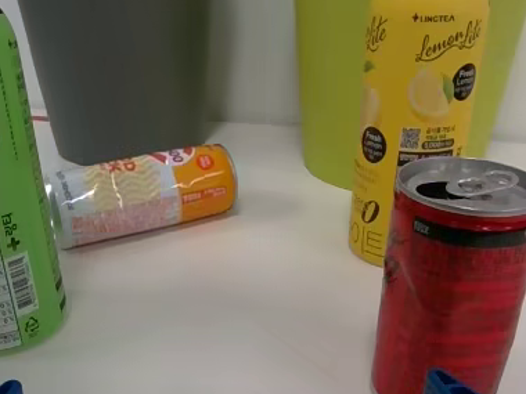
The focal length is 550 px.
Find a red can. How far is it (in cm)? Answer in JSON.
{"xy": [456, 288], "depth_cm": 19.2}
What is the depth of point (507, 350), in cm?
21.1
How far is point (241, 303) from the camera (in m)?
0.316
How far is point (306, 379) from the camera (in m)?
0.259
